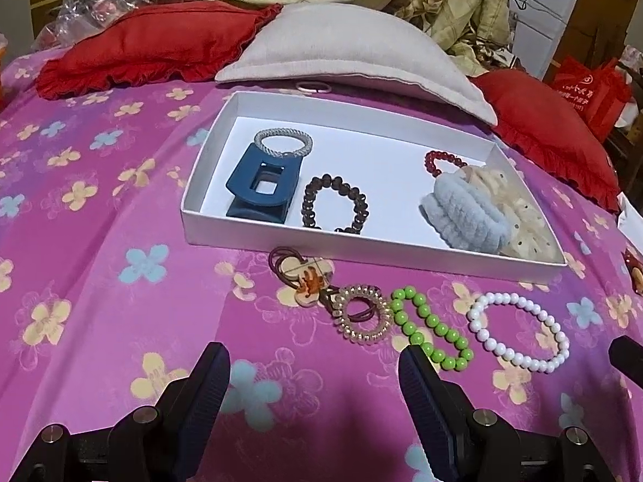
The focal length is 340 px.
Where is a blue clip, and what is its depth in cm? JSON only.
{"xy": [257, 166], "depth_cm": 25.8}
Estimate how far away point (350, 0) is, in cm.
62.8
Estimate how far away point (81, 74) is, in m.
0.36
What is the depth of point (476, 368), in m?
0.21
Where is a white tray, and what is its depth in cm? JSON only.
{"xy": [376, 149], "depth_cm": 35.1}
